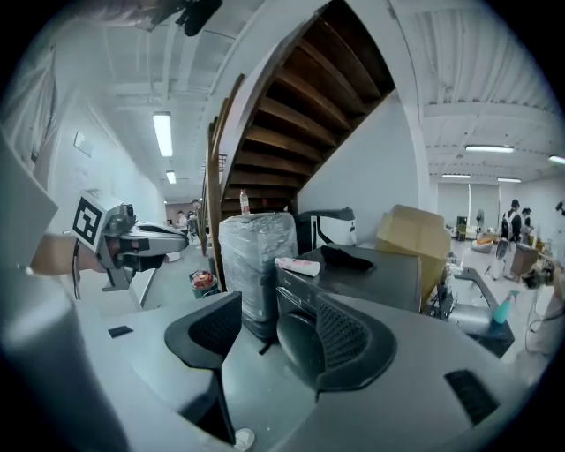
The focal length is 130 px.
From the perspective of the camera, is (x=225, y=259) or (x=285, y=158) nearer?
(x=225, y=259)

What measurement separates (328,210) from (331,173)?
0.668m

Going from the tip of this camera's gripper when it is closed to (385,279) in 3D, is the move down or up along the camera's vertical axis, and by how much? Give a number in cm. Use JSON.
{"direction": "down", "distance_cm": 14.1}

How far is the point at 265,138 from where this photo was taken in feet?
3.647

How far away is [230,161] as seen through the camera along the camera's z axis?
1.179 metres

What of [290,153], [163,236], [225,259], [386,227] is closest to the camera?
[163,236]

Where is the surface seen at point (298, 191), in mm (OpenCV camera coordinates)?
(302, -611, 2173)

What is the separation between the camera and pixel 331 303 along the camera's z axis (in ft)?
0.235

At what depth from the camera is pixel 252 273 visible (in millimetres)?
943

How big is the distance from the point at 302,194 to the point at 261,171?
830 millimetres

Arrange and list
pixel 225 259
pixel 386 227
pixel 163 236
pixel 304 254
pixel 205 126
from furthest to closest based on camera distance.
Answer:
pixel 205 126
pixel 225 259
pixel 386 227
pixel 304 254
pixel 163 236

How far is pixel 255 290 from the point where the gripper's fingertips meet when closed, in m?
0.949

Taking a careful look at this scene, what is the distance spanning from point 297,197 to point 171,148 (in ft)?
7.394

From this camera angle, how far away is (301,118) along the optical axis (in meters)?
1.073

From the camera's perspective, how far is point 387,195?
1.282 meters

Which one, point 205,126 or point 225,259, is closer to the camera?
point 225,259

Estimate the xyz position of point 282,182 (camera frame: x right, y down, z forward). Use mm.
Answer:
(31, -653, 1859)

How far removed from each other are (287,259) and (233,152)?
110.0 centimetres

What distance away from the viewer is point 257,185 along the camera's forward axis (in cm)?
180.5

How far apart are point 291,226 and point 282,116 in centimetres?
95.9

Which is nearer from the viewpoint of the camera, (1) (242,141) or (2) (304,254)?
(2) (304,254)

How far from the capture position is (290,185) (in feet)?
6.421

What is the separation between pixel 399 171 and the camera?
1125 mm

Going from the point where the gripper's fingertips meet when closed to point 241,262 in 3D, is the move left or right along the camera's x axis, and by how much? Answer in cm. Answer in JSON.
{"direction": "left", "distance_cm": 29.6}

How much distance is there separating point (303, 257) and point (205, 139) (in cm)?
266.4

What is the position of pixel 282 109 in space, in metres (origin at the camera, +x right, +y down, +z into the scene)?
(0.011, -1.011, 0.925)

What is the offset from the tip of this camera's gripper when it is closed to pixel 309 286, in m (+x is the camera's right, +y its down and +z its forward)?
(0.113, 0.165, 0.357)
